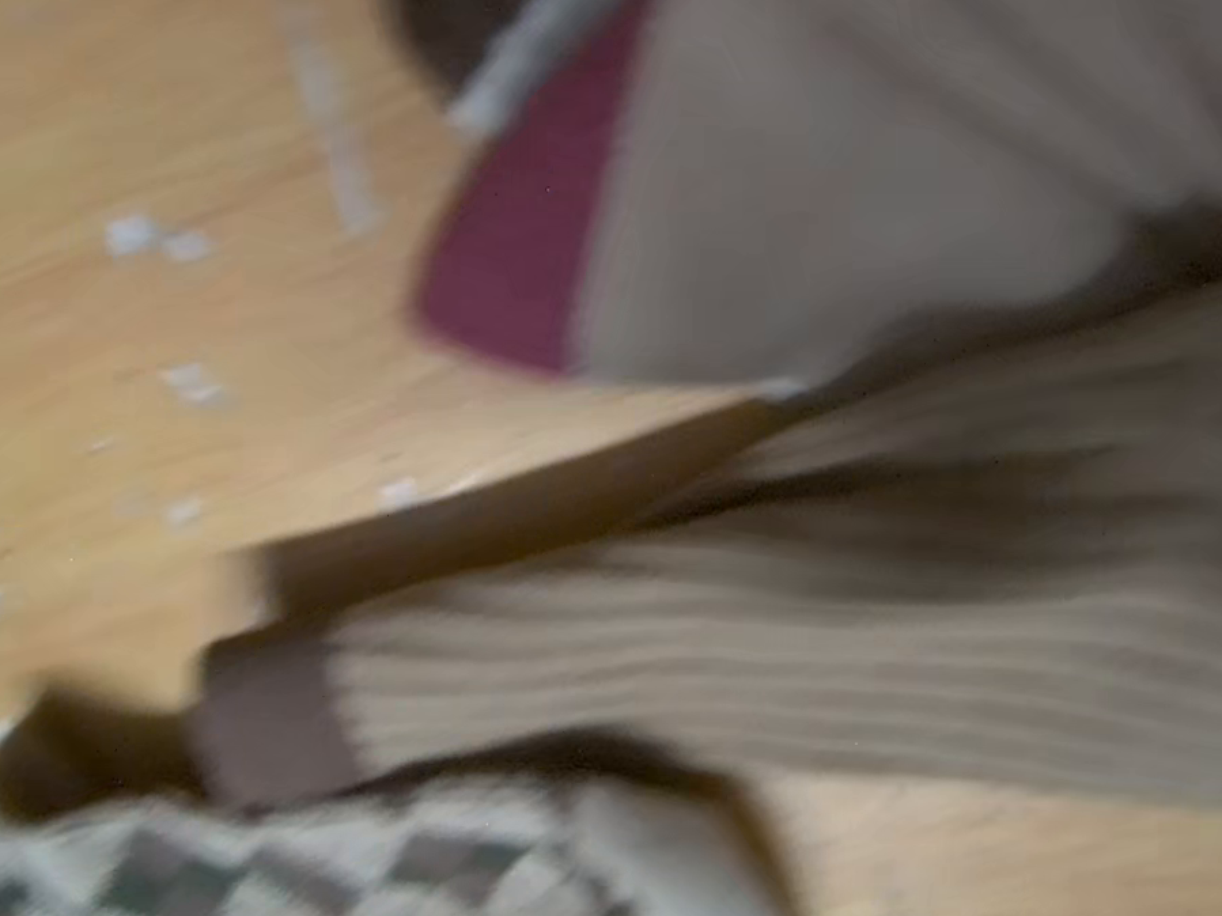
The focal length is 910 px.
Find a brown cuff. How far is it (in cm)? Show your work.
Position in the image: (264, 723)
Edge pixels: (245, 634), (294, 802)
Size in the image = √((294 - 245)² + (802 - 634)²) = 175 px
True size ≈ 3.1 cm
Distance from the camera = focal length × true size / size in the image = 910 × 3.1 / 175 = 16.1 cm
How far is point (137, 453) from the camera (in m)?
0.172
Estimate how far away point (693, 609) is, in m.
0.137
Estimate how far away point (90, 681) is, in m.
0.195
